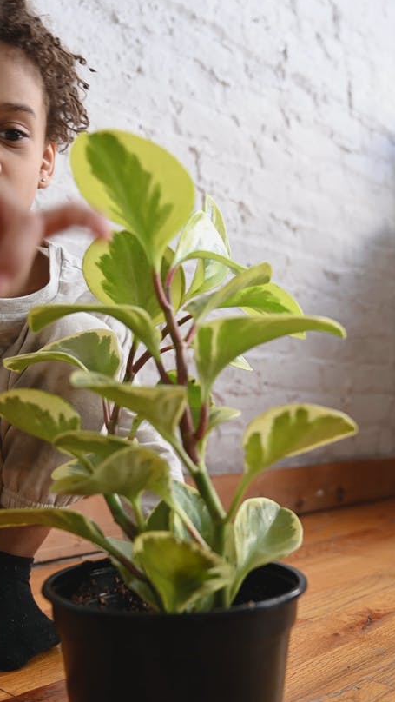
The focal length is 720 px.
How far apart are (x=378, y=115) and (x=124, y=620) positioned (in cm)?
202

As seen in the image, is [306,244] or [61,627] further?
[306,244]

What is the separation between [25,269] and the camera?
56 centimetres

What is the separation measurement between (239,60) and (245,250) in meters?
0.45

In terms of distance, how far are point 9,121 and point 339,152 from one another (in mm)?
1279

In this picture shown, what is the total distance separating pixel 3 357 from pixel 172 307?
1.51 ft

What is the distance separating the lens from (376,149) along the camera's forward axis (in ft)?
7.15

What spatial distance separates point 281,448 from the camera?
0.50 metres

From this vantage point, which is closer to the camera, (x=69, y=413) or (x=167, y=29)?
(x=69, y=413)

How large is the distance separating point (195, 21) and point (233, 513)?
1.35 meters

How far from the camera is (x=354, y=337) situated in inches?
81.1

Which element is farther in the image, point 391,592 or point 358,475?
point 358,475

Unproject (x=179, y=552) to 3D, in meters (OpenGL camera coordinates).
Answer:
(-0.01, -0.13, -0.46)

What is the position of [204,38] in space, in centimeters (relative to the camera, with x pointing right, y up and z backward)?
(2, 69, -160)

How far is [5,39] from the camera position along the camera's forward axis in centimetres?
100

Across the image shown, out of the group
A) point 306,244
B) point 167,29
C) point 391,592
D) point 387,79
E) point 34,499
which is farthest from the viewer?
point 387,79

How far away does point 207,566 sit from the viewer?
0.46m

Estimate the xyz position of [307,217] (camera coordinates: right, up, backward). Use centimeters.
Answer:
(29, 35, -190)

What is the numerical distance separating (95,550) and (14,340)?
1.80ft

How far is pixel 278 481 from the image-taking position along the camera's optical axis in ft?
5.74

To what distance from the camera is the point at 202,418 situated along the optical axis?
514 mm

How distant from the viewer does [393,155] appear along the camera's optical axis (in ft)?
7.41

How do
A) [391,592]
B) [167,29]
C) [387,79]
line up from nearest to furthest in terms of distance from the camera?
[391,592] → [167,29] → [387,79]
